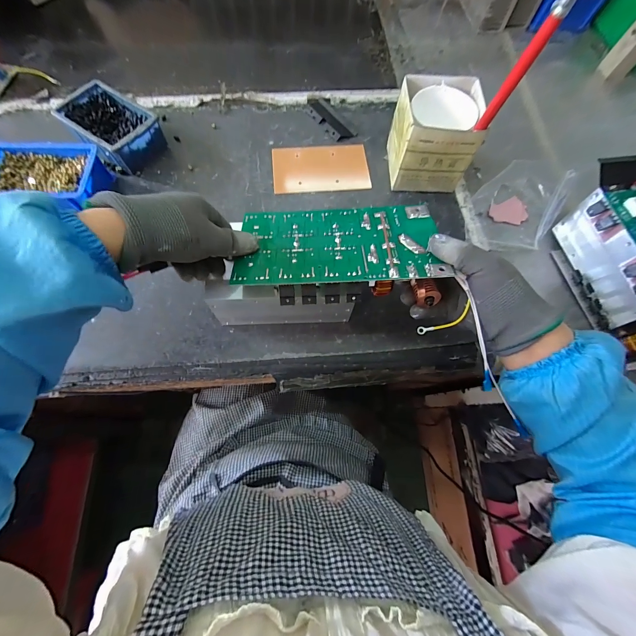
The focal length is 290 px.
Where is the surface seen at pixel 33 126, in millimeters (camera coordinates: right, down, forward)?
(-520, -349, 524)

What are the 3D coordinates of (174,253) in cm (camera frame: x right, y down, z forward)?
(-12.3, -5.5, 24.6)

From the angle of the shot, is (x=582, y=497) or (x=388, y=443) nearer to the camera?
(x=582, y=497)

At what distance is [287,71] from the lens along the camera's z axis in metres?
0.589

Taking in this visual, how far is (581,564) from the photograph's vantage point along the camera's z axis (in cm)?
21.5

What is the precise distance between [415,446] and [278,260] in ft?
3.298

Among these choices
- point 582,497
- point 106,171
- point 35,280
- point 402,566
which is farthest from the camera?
point 106,171

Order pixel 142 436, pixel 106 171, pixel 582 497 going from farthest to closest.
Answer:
pixel 142 436
pixel 106 171
pixel 582 497

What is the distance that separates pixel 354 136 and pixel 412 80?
5.13 inches

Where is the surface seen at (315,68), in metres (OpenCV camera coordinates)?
(-0.006, -0.515, 0.593)

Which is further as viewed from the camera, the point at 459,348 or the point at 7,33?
the point at 7,33

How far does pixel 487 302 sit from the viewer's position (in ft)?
0.922

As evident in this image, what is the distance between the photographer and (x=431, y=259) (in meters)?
0.297

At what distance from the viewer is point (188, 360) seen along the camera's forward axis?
365 millimetres

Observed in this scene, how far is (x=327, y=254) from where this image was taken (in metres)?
0.307

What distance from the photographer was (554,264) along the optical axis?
1.469 feet

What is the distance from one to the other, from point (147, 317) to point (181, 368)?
8.6cm

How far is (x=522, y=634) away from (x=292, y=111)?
0.718 meters

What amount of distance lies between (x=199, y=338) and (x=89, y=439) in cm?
68.3

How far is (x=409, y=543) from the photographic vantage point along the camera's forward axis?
24.1 cm

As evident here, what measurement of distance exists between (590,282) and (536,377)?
24.7 centimetres

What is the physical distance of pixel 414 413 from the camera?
106.4cm

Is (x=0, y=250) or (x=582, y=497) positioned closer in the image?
(x=0, y=250)
